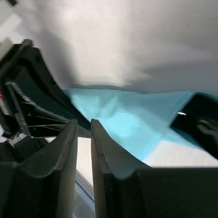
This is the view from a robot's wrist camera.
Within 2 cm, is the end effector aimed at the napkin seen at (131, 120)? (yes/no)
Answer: no
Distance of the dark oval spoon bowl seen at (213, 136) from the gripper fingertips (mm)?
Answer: Approximately 78 mm.
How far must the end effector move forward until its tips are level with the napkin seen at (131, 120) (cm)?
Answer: 1.6 cm or so.
